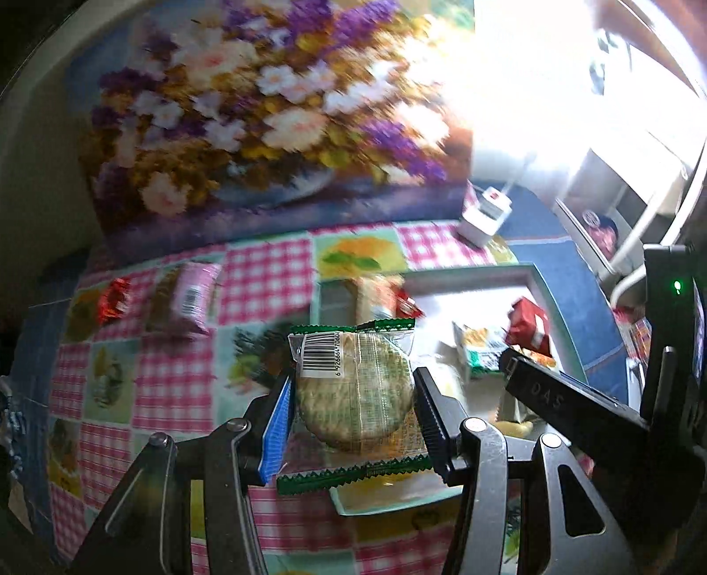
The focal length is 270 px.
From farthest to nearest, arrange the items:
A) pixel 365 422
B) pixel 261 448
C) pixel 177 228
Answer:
pixel 177 228
pixel 365 422
pixel 261 448

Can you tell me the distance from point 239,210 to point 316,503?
35.9cm

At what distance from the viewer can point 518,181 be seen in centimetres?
46.8

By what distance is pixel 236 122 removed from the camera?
0.829 feet

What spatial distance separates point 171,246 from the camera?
13.62 inches

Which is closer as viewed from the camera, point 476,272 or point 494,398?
point 494,398

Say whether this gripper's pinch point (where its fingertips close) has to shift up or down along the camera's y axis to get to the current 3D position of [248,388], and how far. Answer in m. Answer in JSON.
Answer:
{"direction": "down", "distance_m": 0.052}

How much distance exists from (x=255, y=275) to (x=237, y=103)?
0.223 metres

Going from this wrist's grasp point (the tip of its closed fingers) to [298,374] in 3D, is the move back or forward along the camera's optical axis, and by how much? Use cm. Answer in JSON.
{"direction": "back", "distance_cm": 2.2}

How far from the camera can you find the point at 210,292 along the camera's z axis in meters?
0.299

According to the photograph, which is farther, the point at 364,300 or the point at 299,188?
the point at 299,188

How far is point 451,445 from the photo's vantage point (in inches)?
2.76

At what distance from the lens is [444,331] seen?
0.286m

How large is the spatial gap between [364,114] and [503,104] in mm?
288

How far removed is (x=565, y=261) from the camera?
1.152 feet

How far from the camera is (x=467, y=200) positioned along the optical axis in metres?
0.407

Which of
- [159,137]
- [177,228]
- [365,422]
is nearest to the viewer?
[365,422]

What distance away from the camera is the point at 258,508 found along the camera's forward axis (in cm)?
18.9

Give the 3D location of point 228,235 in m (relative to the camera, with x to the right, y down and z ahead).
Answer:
(-0.180, -0.098, 0.355)

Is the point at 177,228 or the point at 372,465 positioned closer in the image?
the point at 372,465

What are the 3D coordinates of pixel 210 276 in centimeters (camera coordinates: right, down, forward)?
(-17.4, -3.4, 30.0)

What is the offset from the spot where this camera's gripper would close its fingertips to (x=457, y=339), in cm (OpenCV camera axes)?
(10.6, 0.1, 12.8)

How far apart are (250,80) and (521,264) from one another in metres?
0.409

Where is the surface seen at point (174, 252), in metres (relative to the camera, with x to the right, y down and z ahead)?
(-0.280, -0.081, 0.354)

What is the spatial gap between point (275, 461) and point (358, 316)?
0.597ft

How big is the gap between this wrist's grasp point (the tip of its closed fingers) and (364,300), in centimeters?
13.0

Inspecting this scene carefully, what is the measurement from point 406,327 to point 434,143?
0.292 m
